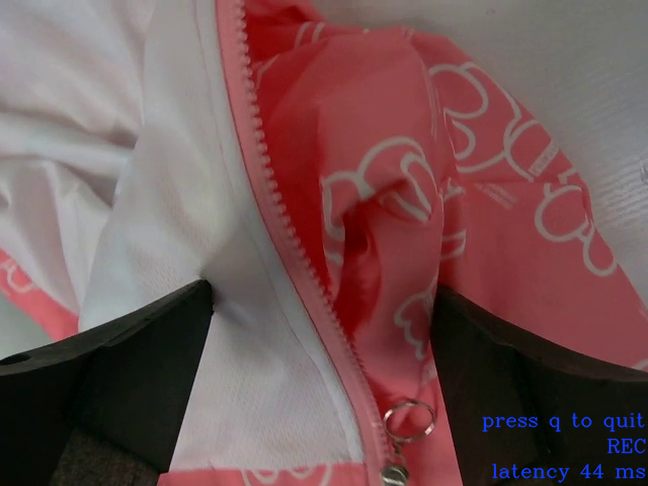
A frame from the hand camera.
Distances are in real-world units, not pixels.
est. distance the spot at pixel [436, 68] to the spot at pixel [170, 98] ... 9 cm
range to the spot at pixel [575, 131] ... 16 cm
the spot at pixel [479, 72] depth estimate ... 15 cm
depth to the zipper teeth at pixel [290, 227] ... 12 cm
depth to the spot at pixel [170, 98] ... 13 cm
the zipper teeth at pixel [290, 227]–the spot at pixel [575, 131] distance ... 12 cm
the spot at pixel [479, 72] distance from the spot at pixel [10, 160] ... 24 cm
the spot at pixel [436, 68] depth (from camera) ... 15 cm
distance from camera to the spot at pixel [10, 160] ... 21 cm
